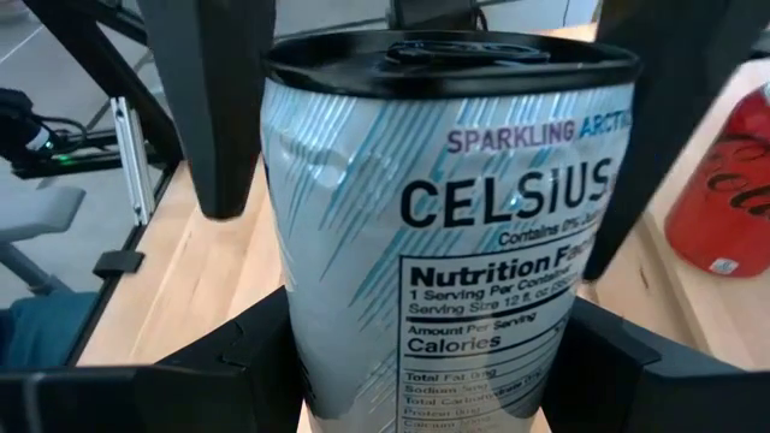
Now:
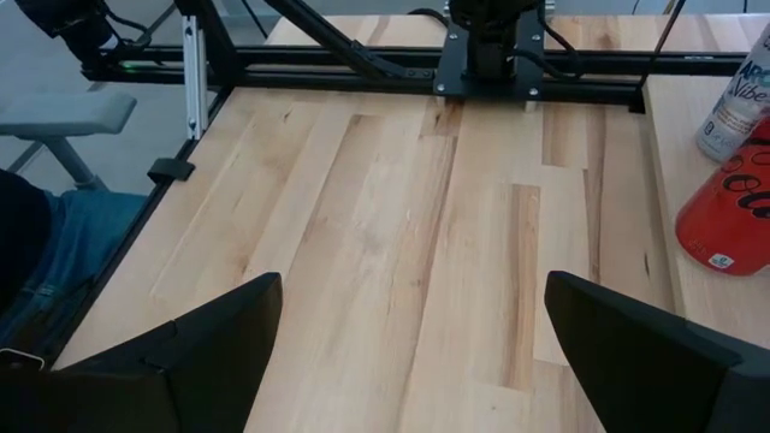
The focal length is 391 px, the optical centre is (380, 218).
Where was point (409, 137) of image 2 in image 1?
hidden
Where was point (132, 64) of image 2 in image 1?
[70, 155]
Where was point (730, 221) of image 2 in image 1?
[725, 223]
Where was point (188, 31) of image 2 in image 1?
[118, 113]
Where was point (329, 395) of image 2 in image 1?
out of view
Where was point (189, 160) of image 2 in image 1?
[138, 249]
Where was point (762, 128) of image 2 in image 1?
[735, 120]
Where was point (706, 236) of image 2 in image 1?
[702, 241]
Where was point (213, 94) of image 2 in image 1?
[158, 172]
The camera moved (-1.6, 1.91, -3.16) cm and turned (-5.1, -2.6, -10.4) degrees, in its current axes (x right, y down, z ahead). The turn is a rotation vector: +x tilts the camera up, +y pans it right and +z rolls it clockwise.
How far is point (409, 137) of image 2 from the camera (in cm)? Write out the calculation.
Same point in image 1: hidden, so can't triangulate
Depth by eye ~ 46.5 cm
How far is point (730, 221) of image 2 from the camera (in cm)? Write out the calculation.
Same point in image 1: (725, 223)
Lens distortion: small
Without the rotation = (725, 223) rotated by (5.1, 2.6, 10.4) degrees = (752, 254)
Parallax in y = 254 - 221 = 33 px
Pixels from centre = 254 - 218 = 36 px
Depth = (focal length * move down - pixels from centre * move ahead) / parallax = (391 * 1.91 - 36 * (-3.16)) / 33 = (746.81 - (-113.76)) / 33 = 860.57 / 33 = 26.1 cm
